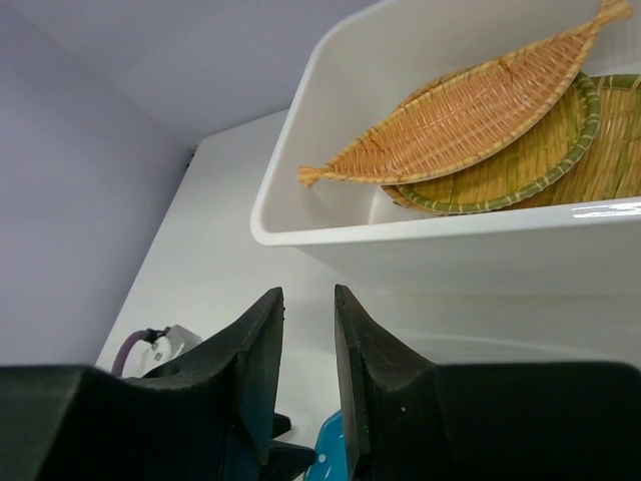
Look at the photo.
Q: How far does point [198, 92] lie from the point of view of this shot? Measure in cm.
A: It's 80.4 centimetres away.
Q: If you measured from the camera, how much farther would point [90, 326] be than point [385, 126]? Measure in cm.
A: 40.8 centimetres farther.
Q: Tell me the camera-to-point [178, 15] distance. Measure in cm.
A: Roughly 64.6 centimetres from the viewpoint.
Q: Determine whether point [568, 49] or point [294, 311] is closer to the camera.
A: Point [568, 49] is closer to the camera.
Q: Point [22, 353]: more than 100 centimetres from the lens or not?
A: Nope
